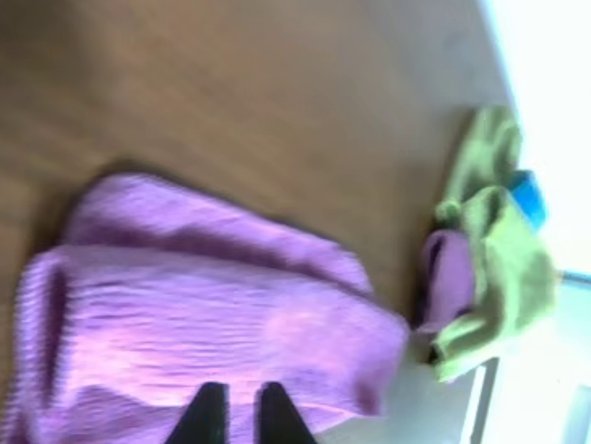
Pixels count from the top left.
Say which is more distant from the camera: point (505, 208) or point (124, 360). point (505, 208)
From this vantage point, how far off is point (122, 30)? 17.4 cm
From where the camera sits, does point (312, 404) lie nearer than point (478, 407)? yes
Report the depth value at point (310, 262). 30.5 cm
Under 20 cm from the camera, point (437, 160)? no
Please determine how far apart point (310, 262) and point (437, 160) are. 27.0 cm
